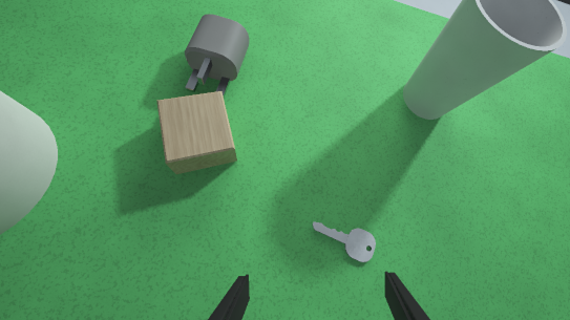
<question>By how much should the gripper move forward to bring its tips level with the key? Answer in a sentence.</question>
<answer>The forward offset of the key from the gripper's fingertips along the tool axis is 57 mm.</answer>
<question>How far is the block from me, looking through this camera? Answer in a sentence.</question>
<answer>From the viewpoint of this photo, the block is 178 mm away.</answer>
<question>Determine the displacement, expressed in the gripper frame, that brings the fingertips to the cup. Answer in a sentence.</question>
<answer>My fingers reach the cup once I move 103 mm to the right, 130 mm up and 38 mm forward.</answer>
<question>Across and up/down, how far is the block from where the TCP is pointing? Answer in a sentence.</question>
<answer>To face the block head-on, the hand should translate 79 mm to the left and 76 mm up.</answer>
